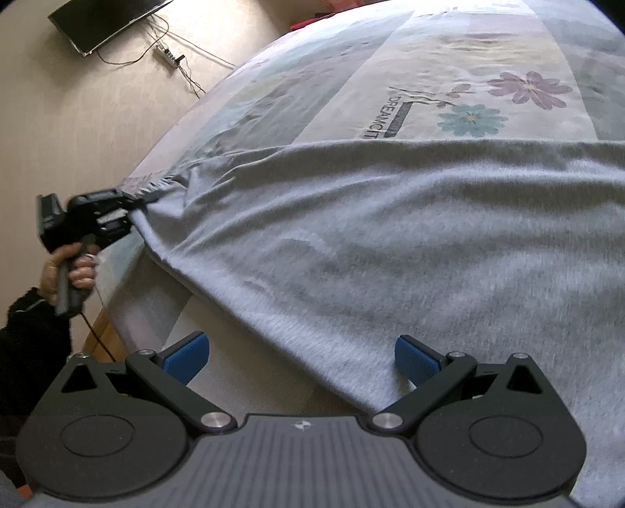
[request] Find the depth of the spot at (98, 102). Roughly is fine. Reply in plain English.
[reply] From the viewpoint of this photo, the spot at (98, 102) is 105 centimetres away.
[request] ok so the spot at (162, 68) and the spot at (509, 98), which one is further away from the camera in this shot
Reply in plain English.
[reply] In terms of distance to the camera, between the spot at (162, 68) and the spot at (509, 98) the larger belongs to the spot at (162, 68).
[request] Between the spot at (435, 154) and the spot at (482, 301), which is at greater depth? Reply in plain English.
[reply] Seen from the camera, of the spot at (435, 154) and the spot at (482, 301) the further one is the spot at (435, 154).
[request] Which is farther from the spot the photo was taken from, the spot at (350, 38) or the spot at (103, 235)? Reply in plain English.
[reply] Of the spot at (350, 38) and the spot at (103, 235), the one with the larger depth is the spot at (350, 38).
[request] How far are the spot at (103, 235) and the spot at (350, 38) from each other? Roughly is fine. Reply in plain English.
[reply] In the real scene, the spot at (103, 235) and the spot at (350, 38) are separated by 69 centimetres, point to point.
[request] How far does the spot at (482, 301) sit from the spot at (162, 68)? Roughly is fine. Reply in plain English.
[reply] The Euclidean distance from the spot at (162, 68) to the spot at (482, 301) measures 189 centimetres.
